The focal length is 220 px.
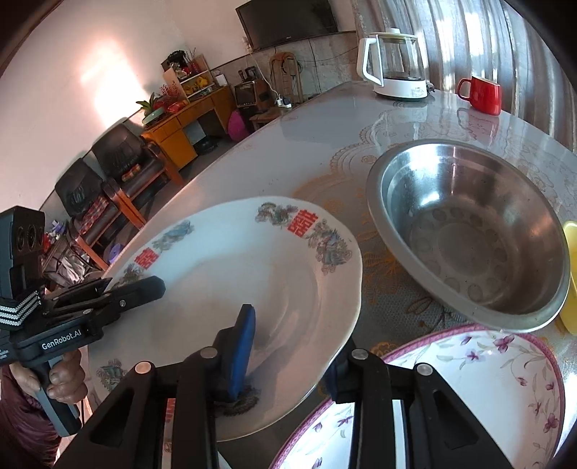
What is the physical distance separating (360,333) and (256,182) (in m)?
0.220

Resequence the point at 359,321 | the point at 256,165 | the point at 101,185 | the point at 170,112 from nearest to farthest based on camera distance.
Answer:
1. the point at 359,321
2. the point at 256,165
3. the point at 101,185
4. the point at 170,112

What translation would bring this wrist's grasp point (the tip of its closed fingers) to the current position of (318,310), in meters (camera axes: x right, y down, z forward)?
(0.016, -0.007, -0.024)

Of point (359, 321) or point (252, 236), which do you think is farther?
point (252, 236)

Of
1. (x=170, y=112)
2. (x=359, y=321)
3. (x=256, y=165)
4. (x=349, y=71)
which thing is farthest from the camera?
(x=170, y=112)

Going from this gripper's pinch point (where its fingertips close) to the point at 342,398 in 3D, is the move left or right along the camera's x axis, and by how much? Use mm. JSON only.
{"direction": "right", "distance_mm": 20}

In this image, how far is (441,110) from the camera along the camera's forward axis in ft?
0.976

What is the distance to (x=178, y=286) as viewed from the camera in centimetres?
16.8

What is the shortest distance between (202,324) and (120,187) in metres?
2.444

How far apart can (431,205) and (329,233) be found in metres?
0.108

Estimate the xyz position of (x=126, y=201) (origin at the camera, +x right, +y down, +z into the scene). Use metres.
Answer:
(-1.639, -0.523, 1.848)

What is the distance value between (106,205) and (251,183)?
2.370 metres

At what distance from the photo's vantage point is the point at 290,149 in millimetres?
310

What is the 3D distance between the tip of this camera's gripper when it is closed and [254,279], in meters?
0.035

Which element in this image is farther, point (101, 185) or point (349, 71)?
point (101, 185)

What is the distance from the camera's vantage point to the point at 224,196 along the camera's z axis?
27.8cm

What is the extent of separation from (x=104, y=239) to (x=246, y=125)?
223.3cm

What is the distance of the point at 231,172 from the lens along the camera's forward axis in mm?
314

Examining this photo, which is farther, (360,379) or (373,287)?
(373,287)

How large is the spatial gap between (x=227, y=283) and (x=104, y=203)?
2463 millimetres

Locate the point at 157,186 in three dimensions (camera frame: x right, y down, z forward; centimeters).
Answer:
(-158.0, -80.9, 237.4)

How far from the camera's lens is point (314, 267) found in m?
0.128

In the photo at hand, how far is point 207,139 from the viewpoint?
272.3cm

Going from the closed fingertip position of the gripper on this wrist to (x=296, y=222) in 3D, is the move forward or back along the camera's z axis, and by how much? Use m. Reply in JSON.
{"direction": "forward", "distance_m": 0.025}

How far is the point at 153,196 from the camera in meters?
2.404

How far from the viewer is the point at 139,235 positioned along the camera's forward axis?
0.289m

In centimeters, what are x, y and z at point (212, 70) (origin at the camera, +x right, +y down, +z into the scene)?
(-94.3, -241.0, 210.1)
